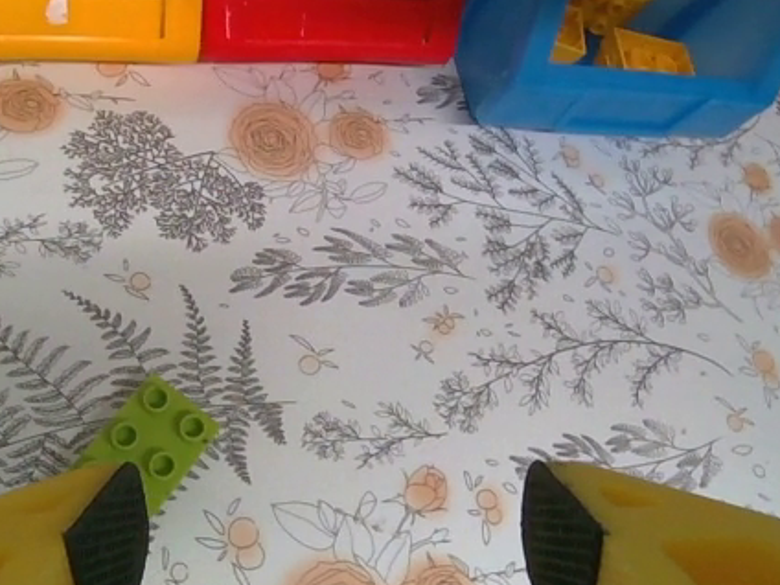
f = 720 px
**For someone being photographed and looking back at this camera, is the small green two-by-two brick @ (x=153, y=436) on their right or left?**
right

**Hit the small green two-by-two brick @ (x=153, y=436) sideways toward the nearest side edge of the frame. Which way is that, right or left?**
left

